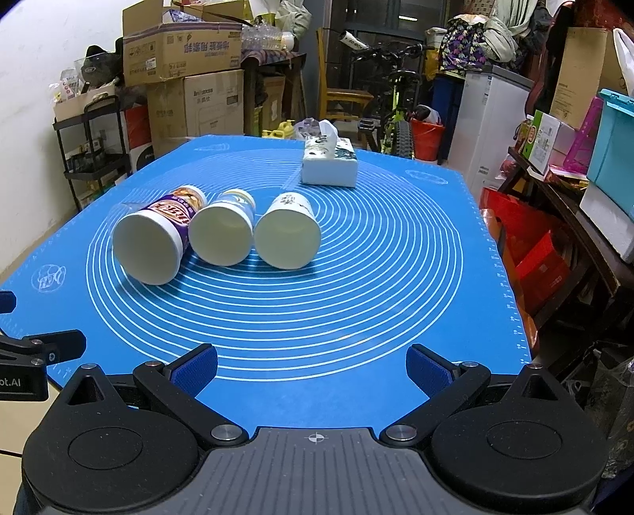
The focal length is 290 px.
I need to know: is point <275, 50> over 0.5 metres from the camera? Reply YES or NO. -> YES
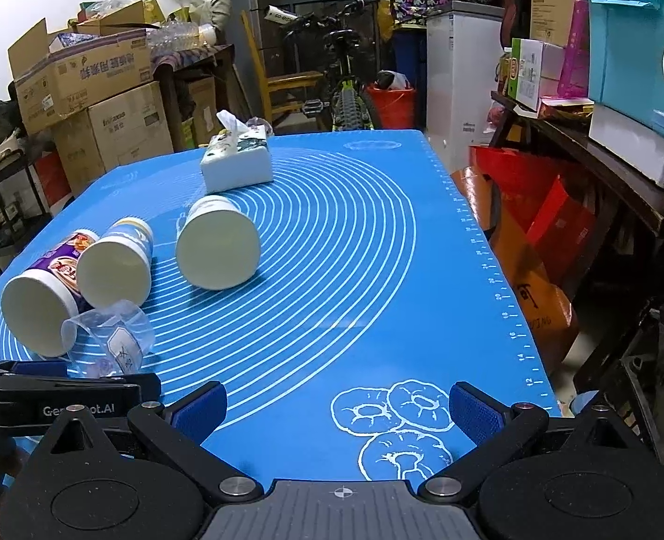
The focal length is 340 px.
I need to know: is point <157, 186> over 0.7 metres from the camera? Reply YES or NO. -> NO
